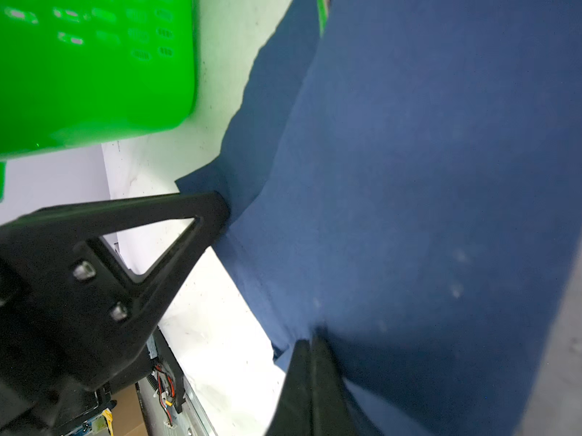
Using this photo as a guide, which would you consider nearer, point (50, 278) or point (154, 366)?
point (50, 278)

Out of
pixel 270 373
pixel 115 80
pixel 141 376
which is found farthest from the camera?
pixel 141 376

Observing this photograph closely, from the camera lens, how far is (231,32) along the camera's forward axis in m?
0.115

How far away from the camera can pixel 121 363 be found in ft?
0.363

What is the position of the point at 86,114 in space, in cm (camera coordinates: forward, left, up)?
(11.5, 9.0, 4.4)

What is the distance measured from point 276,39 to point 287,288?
92 mm

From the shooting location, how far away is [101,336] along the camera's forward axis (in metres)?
0.106

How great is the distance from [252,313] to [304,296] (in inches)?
2.13

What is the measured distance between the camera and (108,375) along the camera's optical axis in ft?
0.360

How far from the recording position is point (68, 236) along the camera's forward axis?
99mm

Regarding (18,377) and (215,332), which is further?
(215,332)

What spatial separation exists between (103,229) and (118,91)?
0.062 m

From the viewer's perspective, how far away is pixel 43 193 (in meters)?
0.504

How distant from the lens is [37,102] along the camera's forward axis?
10.2cm

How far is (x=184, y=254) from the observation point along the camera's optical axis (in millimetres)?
129

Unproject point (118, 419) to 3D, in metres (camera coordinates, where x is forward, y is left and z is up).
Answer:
(0.666, 0.430, -0.476)

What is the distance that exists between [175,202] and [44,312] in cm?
5.9
